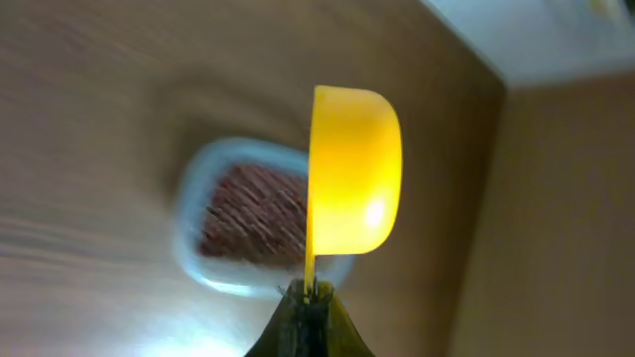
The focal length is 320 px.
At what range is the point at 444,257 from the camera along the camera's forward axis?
547 millimetres

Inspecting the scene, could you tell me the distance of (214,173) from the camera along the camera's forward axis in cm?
26.4

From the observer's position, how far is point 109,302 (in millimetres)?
268

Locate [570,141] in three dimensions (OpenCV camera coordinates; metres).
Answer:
(0.424, -0.061, 0.530)

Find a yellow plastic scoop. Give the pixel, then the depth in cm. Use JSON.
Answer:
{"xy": [353, 174], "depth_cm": 10.1}

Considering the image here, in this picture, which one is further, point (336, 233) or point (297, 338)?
point (336, 233)

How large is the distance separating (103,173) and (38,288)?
9.7 centimetres

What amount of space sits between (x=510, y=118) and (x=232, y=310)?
1.916ft

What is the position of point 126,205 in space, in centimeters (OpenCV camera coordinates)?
(-15.8, 2.4, 26.9)

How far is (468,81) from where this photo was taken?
546 mm

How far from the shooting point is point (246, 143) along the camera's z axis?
0.25 metres

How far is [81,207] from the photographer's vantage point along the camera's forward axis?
9.92 inches

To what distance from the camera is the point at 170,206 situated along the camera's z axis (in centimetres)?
29.0

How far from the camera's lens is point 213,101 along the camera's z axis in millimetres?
304

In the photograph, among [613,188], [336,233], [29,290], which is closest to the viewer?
[336,233]

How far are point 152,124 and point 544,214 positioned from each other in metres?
0.59

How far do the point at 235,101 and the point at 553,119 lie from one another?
546 mm

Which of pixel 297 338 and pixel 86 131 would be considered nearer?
pixel 297 338
